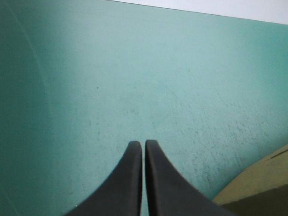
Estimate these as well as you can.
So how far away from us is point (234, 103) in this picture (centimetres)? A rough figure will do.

46 centimetres

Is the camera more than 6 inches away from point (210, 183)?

Yes

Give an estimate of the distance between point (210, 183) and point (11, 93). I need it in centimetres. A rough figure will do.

33 centimetres

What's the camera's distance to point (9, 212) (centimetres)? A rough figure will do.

27 centimetres

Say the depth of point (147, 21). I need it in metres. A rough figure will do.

0.51 metres

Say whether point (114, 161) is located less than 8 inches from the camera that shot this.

No

